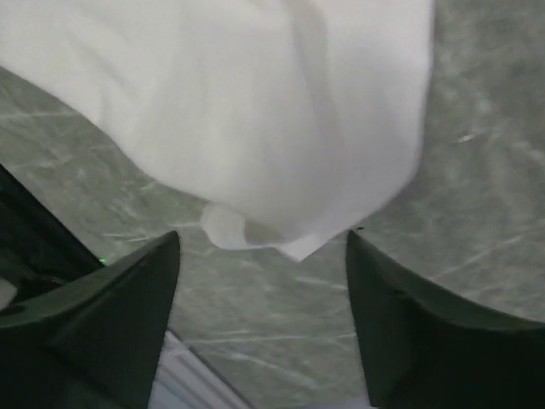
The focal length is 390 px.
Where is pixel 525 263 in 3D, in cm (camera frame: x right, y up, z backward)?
(17.8, -4.2, -26.8)

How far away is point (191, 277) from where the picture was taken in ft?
1.03

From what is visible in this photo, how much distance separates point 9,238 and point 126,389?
0.25m

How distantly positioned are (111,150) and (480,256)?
261 mm

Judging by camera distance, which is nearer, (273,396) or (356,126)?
(356,126)

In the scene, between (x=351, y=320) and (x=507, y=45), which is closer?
(x=507, y=45)

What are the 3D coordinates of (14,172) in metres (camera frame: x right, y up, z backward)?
(-0.179, 0.022, -0.265)

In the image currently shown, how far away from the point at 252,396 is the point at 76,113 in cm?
34.6

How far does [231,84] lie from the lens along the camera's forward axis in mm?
210

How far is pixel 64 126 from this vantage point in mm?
238

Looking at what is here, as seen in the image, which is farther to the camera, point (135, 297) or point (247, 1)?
point (247, 1)

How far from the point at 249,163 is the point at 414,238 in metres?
0.12

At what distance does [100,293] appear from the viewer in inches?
3.48

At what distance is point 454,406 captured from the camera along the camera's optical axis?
6.4 cm

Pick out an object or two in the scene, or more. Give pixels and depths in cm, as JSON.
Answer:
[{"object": "white shirt", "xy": [249, 89], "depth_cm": 21.0}]

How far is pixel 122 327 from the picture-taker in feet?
0.32

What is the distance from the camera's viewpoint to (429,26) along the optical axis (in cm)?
18.1

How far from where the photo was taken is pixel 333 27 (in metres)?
0.19
